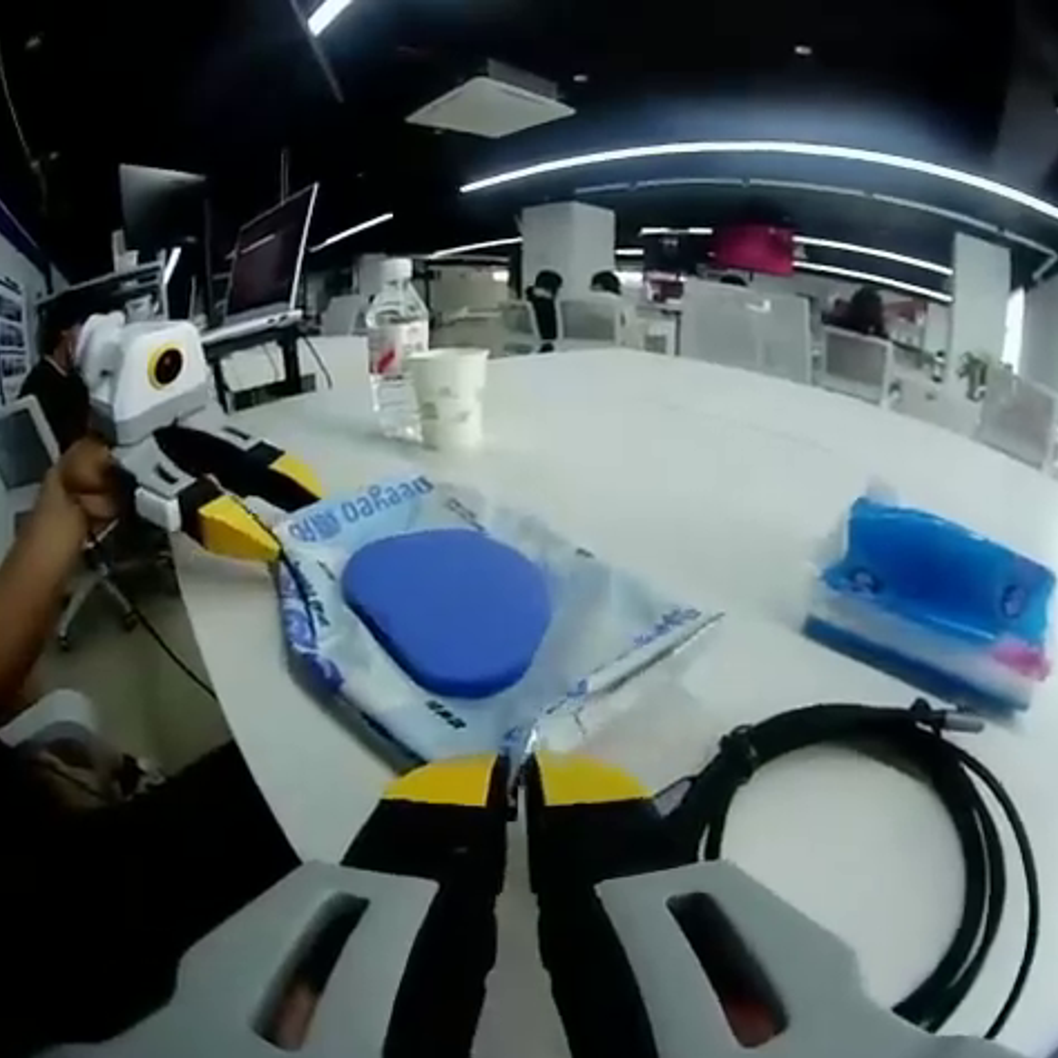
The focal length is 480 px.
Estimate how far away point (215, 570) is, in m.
0.24
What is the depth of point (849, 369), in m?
2.02
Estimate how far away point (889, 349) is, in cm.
184.1
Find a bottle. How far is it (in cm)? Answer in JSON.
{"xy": [398, 318], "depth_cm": 40.1}
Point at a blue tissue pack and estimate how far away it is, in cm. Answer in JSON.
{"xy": [902, 585], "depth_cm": 16.3}
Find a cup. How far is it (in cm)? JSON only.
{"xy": [447, 378], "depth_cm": 37.8}
